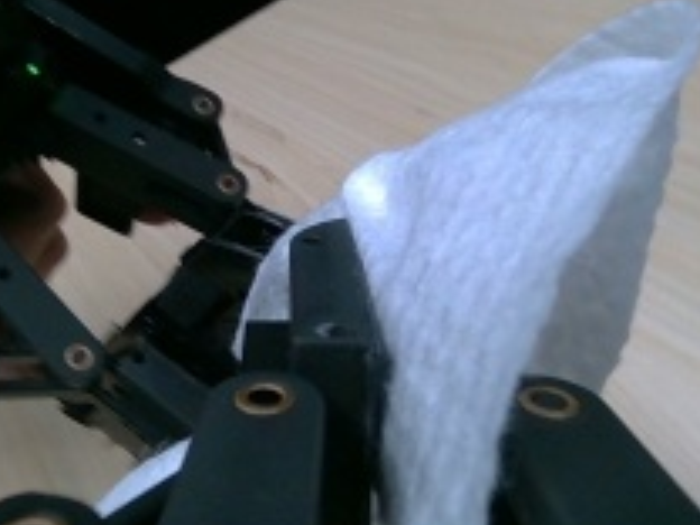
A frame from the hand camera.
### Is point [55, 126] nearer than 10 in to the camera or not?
yes

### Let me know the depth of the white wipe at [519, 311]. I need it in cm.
Estimated at 7.5 cm.

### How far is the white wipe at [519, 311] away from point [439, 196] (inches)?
Straight line: 0.8 in.

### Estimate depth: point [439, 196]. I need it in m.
I'd say 0.089 m.

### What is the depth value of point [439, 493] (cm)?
It's about 7.1 cm away.

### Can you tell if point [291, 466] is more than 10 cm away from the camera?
no

